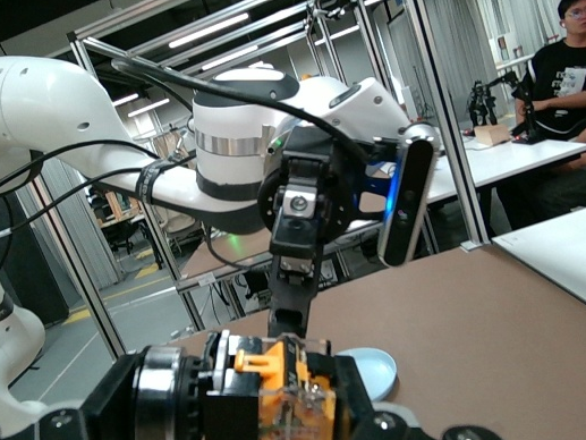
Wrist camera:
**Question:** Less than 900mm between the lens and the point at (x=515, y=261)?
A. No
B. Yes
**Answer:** A.

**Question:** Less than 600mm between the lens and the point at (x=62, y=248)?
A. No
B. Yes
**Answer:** A.

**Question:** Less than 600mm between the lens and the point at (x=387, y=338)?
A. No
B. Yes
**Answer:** A.

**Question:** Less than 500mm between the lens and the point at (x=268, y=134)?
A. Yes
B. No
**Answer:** A.

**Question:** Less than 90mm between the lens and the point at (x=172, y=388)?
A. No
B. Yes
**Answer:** A.

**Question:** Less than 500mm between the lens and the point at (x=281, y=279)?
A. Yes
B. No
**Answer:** A.

